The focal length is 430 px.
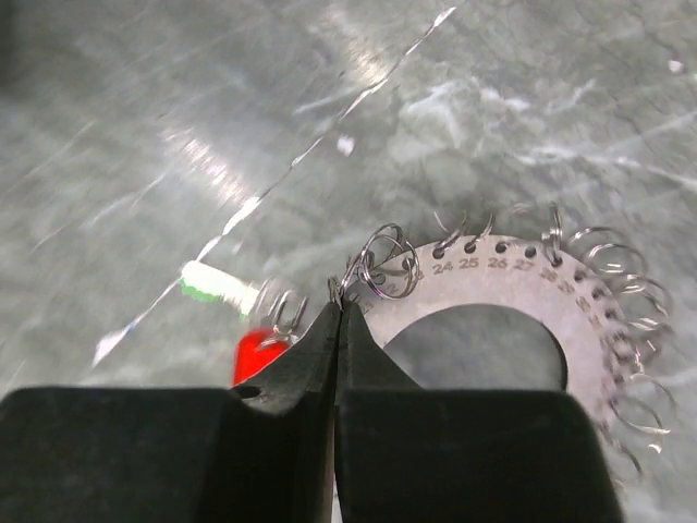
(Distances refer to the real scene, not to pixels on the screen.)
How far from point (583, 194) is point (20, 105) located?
8.79 inches

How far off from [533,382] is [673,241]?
0.264 ft

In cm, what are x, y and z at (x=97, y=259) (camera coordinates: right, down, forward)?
(-11.1, 0.0, 18.2)

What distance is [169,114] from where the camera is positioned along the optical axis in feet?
0.541

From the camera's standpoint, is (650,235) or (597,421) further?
(597,421)

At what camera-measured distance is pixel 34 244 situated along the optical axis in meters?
0.182

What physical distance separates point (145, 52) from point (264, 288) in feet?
0.331

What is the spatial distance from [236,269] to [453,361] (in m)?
0.101

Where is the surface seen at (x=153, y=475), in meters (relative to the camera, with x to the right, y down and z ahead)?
(-0.014, 0.015, 0.030)

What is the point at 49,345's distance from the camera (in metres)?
0.194

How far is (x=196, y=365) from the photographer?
0.193m

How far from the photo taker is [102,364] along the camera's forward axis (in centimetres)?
19.6

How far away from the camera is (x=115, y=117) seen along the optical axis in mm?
166

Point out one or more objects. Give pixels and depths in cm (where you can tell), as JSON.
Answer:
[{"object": "red key", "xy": [252, 355], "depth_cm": 17.6}, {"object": "keyring", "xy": [492, 286]}]

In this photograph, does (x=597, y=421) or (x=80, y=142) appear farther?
(x=597, y=421)

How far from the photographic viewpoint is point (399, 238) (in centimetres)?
17.3

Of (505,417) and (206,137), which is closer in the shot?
(505,417)

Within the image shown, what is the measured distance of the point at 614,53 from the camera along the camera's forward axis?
0.498 ft
